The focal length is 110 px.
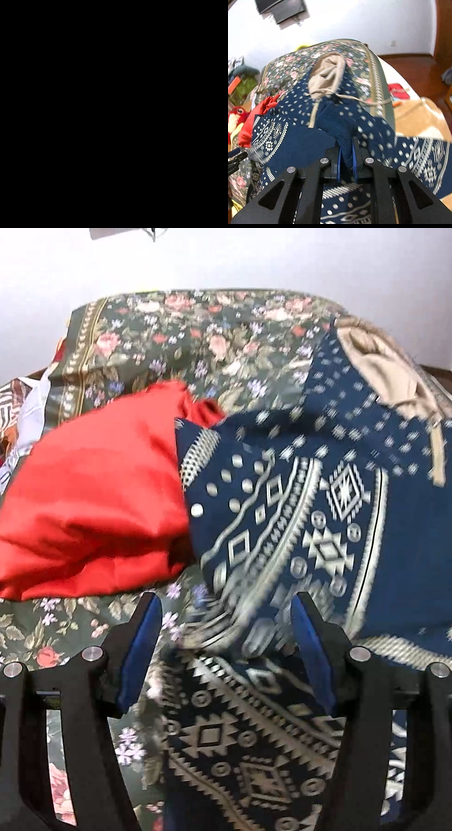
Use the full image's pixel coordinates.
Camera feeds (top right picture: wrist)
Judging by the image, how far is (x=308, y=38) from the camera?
1.094 meters

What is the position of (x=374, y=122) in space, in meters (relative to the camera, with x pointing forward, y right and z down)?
(0.227, 0.076, 0.023)

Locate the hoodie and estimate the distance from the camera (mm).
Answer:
(293, 139), 260 mm

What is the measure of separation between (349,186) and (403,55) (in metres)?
1.846

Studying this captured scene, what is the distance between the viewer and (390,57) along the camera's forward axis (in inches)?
52.71

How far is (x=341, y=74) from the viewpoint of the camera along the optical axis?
13.34 inches

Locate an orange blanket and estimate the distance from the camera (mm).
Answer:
(416, 117), 217 mm

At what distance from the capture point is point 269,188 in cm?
4.4

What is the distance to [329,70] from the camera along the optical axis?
369 millimetres

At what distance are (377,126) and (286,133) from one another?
0.242m

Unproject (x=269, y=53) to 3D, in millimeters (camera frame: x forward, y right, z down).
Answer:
(1119, -1034, -846)

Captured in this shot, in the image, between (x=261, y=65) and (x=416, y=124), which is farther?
(x=261, y=65)

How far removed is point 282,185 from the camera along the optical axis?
0.053m

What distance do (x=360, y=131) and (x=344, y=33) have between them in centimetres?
135.4

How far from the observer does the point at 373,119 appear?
232 mm

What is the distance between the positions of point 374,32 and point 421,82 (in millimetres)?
889

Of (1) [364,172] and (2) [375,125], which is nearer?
(1) [364,172]

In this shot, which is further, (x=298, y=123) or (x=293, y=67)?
(x=293, y=67)

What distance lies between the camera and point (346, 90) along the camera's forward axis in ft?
1.020
